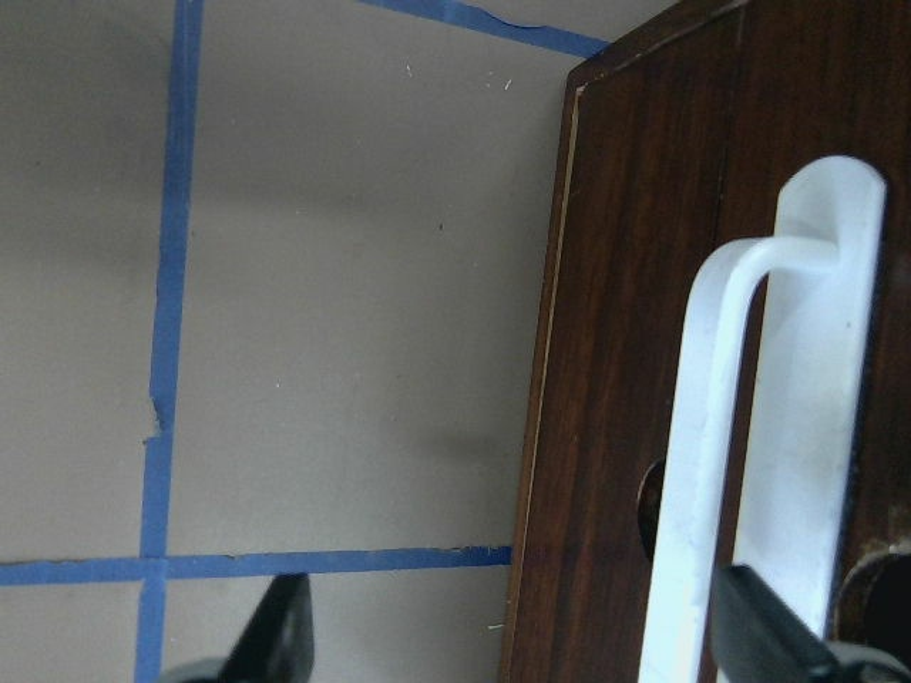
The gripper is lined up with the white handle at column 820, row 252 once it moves 71 millimetres right and 80 millimetres up.
